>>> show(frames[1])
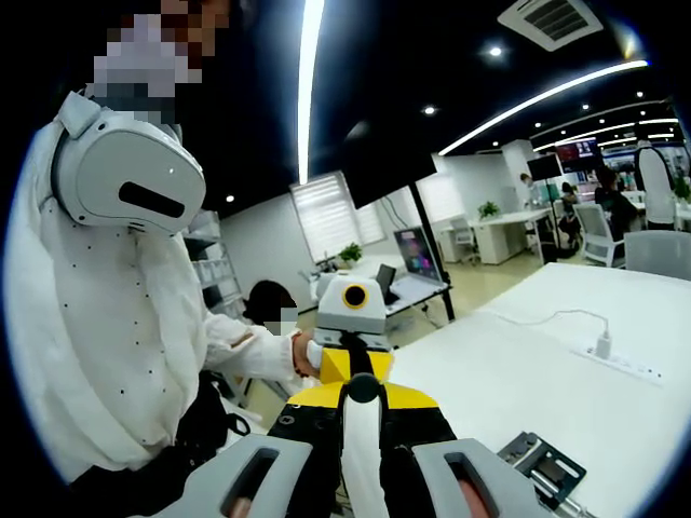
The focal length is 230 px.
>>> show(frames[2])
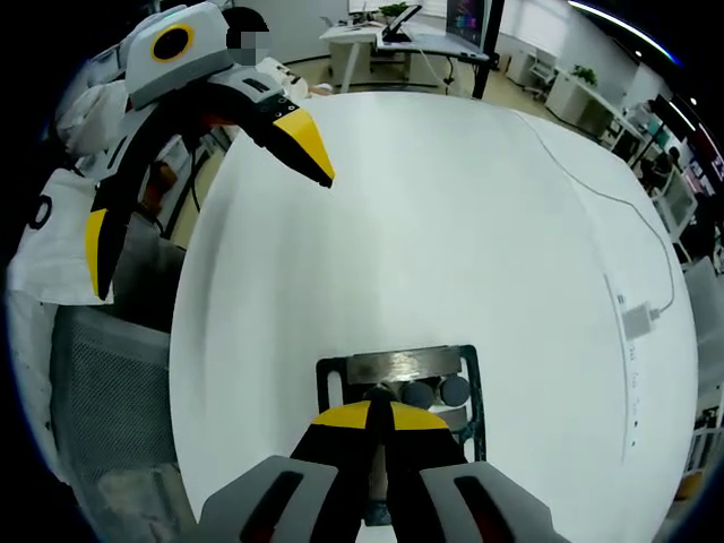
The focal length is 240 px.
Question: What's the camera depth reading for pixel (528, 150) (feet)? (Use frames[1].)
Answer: 13.6

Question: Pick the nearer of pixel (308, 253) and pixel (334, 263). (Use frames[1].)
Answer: pixel (334, 263)

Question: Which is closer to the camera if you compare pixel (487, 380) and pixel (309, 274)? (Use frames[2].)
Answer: pixel (487, 380)

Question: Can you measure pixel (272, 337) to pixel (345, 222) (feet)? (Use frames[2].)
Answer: 0.4

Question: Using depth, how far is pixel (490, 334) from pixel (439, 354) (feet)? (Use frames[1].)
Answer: 0.6

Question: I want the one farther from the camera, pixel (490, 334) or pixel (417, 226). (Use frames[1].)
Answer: pixel (417, 226)

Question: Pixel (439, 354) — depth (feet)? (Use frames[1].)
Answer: 2.0

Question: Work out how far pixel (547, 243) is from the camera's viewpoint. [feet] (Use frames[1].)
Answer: 9.3

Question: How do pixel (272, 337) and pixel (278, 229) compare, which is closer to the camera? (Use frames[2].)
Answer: pixel (272, 337)

